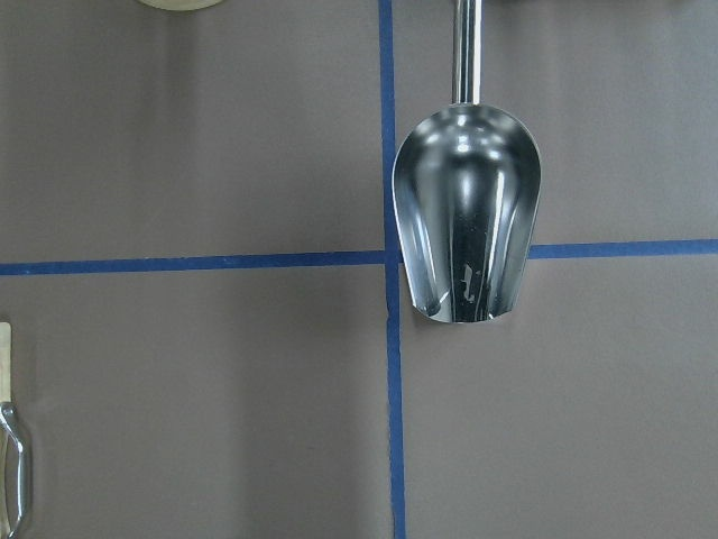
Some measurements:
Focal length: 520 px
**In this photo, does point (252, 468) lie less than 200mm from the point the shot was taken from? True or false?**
false

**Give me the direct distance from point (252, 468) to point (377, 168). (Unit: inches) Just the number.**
9.5

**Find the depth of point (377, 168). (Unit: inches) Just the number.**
15.3

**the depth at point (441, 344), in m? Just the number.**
0.376

